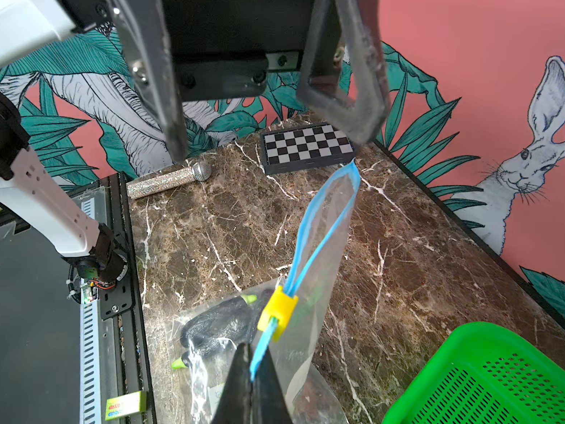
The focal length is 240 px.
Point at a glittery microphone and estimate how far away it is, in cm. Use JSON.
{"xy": [142, 188], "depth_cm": 67.1}
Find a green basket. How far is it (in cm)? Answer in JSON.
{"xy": [489, 379], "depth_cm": 38.4}
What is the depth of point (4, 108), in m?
0.301
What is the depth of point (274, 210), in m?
0.612
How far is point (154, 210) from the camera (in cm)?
65.9
